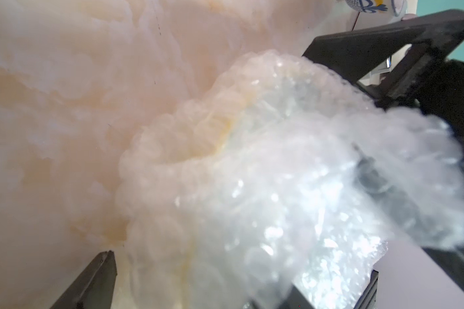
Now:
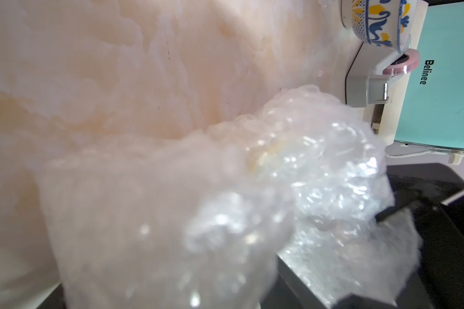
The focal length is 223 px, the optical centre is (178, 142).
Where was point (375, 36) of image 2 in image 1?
[368, 2]
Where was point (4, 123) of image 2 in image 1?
[4, 98]
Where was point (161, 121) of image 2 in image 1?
[158, 95]
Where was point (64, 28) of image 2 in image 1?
[54, 5]
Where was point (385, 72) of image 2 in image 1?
hidden
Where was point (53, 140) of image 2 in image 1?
[53, 115]
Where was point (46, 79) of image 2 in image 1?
[41, 55]
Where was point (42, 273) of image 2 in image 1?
[54, 250]
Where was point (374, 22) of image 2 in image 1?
out of view
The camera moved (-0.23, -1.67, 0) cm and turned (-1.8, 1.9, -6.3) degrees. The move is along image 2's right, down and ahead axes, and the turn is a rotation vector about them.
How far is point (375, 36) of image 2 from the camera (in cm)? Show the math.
Match in image 1: (368, 2)
Lens distortion: small, but non-square pixels can throw off triangulation
Depth ≈ 23.3 cm
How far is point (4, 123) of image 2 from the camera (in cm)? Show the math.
Match in image 1: (4, 98)
Lens distortion: small
Without the rotation = (4, 98) rotated by (1.8, -1.9, 6.3) degrees = (-3, 69)
Shift in y = 69 - 123 = -54 px
Pixels from centre = 69 - 142 = -73 px
Depth = (focal length × move down - pixels from centre × move ahead) / shift = (223 × (-1.67) - (-73) × 0) / (-54) = (-372.41 - 0) / (-54) = -372.41 / (-54) = 6.9 cm
